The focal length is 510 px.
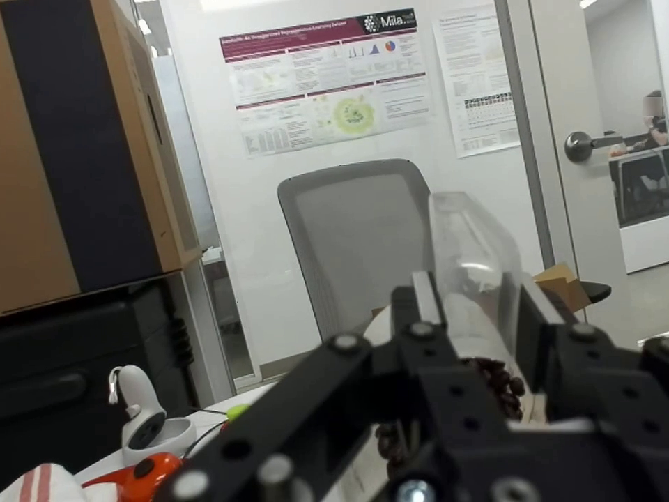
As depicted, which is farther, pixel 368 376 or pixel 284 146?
pixel 284 146

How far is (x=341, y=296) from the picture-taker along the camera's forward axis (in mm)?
1180

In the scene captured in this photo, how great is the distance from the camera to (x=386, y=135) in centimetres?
221.4

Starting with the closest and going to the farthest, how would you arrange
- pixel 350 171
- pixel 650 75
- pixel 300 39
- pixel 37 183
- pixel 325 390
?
pixel 325 390
pixel 37 183
pixel 350 171
pixel 300 39
pixel 650 75

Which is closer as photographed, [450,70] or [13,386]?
[13,386]

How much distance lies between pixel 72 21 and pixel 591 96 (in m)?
1.407

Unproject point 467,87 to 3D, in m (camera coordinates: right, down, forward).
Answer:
(0.597, -0.732, 2.249)

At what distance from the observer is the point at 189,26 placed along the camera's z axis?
2.052 metres

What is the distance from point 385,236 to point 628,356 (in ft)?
3.687

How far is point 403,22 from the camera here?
2.190 m

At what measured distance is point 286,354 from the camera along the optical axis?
231.1 centimetres

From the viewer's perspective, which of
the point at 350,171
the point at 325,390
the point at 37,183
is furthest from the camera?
the point at 350,171

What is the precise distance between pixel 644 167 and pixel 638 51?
61.0 centimetres

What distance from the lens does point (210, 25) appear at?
6.770 feet

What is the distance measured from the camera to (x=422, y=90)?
2224mm

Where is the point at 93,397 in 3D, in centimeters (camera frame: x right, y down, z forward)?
(-45.2, 27.7, 100.2)

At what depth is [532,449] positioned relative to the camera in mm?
89

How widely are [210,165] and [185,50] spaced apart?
45.1 centimetres

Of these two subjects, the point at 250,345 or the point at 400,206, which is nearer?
the point at 400,206

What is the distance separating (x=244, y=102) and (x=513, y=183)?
1159 millimetres

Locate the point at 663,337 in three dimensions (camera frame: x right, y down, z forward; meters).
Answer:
(0.079, 0.021, 0.118)

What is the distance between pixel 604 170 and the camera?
157.4 centimetres
